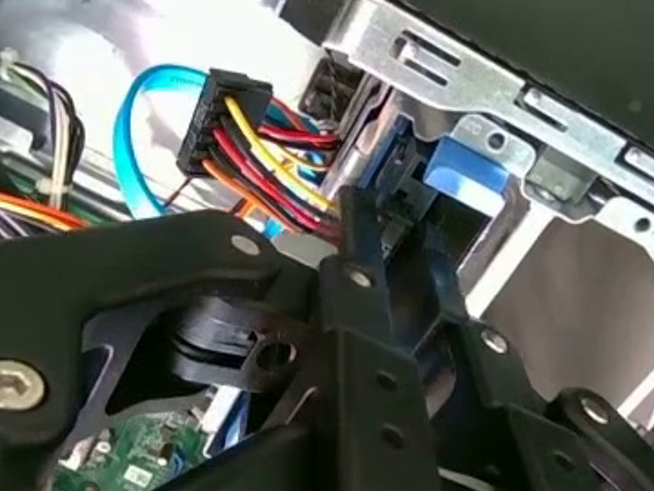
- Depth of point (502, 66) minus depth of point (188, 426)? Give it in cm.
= -22.8
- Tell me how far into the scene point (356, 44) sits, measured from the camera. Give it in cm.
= 12.7
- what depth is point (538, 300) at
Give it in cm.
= 27.8
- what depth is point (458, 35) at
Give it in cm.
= 12.4
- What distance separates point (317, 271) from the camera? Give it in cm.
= 12.1
